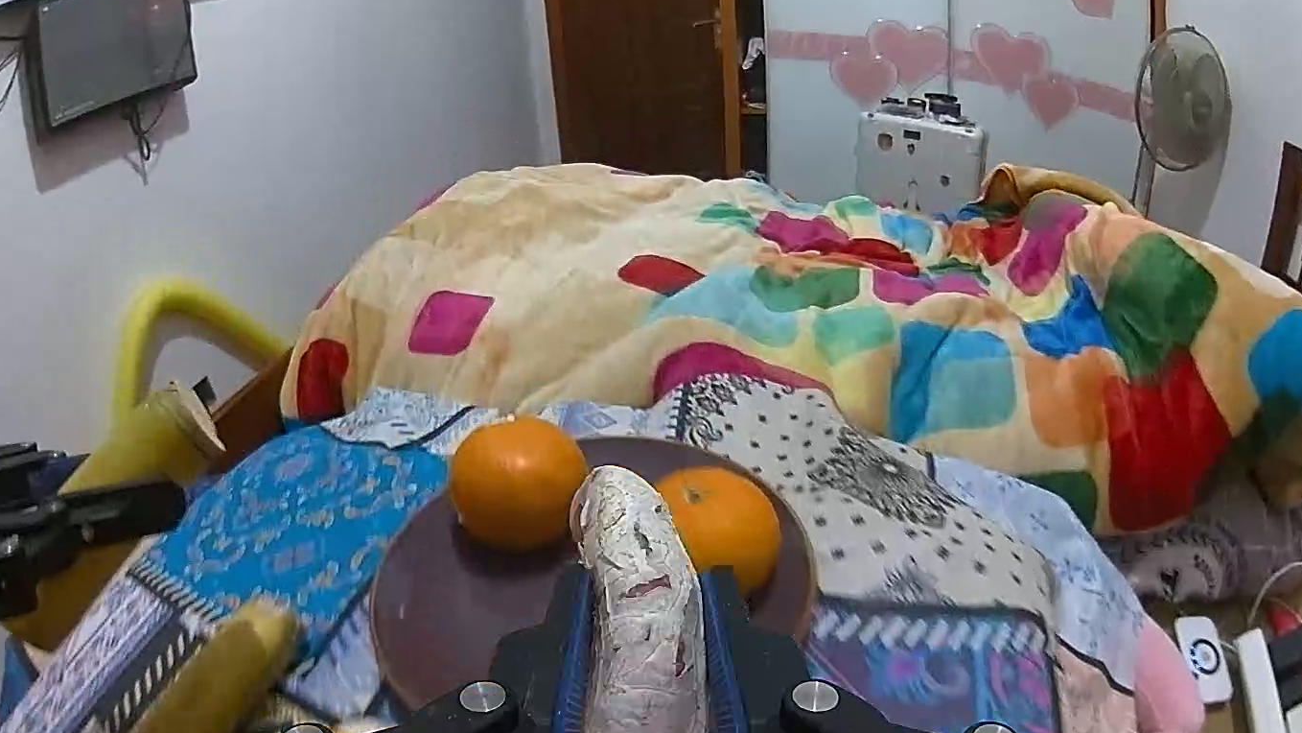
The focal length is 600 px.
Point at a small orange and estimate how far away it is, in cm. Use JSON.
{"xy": [723, 513], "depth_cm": 22.8}
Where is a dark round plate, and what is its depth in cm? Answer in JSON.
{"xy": [446, 595], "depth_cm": 25.9}
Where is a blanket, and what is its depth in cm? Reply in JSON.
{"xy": [1042, 335], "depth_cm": 50.5}
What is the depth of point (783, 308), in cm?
57.5
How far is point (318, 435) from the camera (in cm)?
46.2
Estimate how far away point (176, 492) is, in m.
0.147
